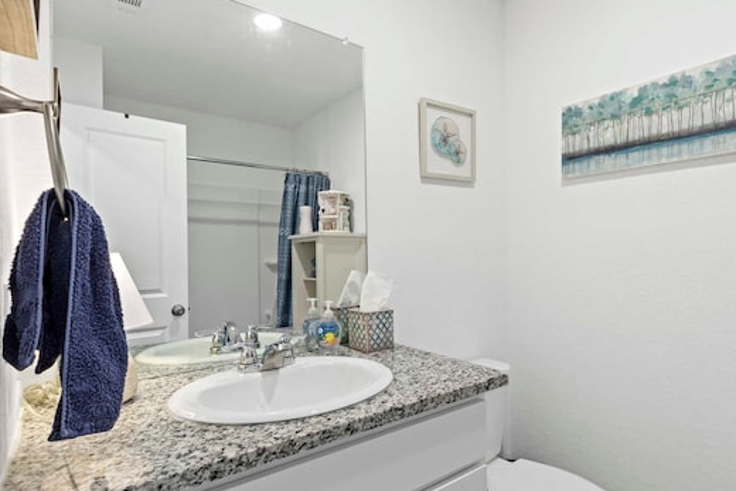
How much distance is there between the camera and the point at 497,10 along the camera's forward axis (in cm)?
192

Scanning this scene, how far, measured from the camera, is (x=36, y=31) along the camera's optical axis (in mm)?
678

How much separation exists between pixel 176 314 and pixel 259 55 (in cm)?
84

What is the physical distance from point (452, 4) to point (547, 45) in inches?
17.5

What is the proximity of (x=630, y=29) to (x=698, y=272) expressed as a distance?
0.91 m

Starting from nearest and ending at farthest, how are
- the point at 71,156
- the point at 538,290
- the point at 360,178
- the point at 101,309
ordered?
the point at 101,309 → the point at 71,156 → the point at 360,178 → the point at 538,290

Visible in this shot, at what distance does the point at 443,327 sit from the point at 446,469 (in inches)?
31.5

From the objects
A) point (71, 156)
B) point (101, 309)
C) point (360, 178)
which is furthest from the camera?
point (360, 178)

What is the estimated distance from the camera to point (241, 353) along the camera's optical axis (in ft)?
4.02

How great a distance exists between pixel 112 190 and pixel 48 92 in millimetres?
239

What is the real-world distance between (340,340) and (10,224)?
89cm

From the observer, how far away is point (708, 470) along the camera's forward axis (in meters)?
1.22

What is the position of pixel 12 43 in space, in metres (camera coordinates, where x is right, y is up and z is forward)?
(-0.54, 0.31, 0.68)

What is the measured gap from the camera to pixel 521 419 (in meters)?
1.82

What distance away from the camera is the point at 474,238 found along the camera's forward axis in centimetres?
179

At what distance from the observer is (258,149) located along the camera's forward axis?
1.31 m

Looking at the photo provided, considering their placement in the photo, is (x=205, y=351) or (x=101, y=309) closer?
(x=101, y=309)

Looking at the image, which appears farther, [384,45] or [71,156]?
[384,45]

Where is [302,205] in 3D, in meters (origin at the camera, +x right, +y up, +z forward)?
(-0.22, 0.13, 1.40)

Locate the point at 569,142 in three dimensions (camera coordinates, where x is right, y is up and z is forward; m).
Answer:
(0.83, 0.42, 1.64)

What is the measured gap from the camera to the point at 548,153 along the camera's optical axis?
1.73 meters

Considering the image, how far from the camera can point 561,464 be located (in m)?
1.64
